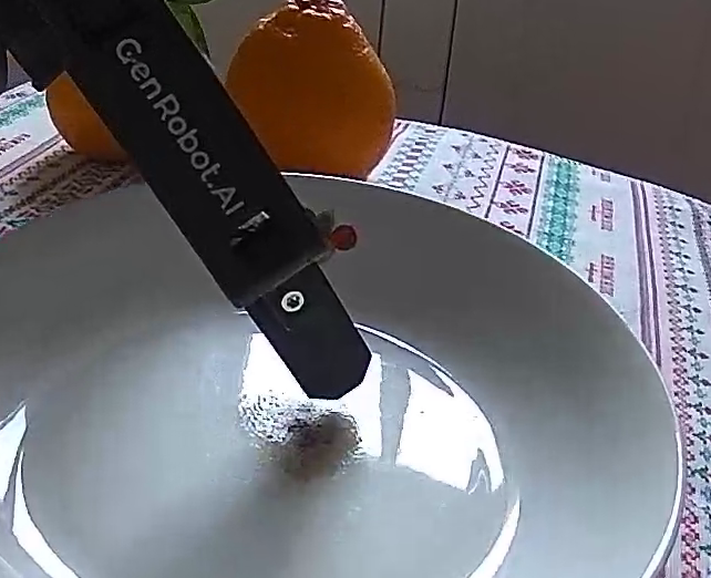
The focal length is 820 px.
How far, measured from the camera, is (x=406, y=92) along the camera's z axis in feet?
3.389

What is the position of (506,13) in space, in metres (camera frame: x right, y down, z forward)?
(0.185, -0.338, 0.955)

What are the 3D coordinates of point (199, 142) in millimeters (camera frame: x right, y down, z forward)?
(-24, -24, 130)

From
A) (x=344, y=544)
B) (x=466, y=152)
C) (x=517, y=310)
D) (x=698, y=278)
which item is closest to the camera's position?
(x=344, y=544)

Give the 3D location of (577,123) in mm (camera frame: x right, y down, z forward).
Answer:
(277, -214, 999)

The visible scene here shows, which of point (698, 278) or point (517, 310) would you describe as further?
point (698, 278)

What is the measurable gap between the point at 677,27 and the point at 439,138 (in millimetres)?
603

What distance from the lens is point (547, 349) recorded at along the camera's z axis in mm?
192

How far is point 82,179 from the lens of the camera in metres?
0.386

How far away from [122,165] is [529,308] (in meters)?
0.266

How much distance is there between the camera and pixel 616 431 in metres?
0.166

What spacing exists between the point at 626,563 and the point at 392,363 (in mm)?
86

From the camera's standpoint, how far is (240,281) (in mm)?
138

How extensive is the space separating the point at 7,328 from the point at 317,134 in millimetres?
219

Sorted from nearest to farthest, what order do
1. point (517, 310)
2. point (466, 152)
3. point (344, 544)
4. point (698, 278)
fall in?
point (344, 544), point (517, 310), point (698, 278), point (466, 152)

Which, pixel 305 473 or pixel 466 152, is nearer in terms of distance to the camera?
pixel 305 473

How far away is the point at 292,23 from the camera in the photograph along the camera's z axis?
1.165ft

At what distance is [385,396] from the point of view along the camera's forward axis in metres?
0.190

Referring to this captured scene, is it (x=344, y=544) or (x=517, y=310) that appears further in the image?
(x=517, y=310)

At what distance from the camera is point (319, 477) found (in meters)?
0.167

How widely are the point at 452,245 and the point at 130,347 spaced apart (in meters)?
0.086

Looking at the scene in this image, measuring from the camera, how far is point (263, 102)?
0.364 metres

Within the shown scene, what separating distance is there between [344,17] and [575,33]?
673 millimetres
